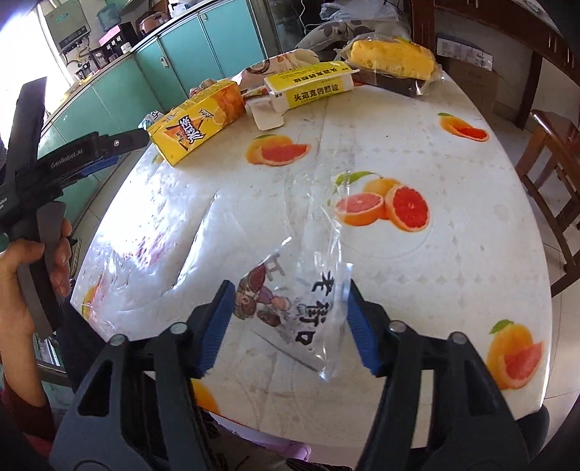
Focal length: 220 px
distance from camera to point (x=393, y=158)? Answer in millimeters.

185 millimeters

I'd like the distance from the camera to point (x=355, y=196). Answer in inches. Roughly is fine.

7 inches

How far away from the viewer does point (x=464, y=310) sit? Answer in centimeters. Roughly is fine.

11 centimeters

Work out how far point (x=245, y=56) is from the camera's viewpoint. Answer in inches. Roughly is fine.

36 inches

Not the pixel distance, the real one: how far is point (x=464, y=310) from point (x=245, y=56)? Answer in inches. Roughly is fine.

51 inches

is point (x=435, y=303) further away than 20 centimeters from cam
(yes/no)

no

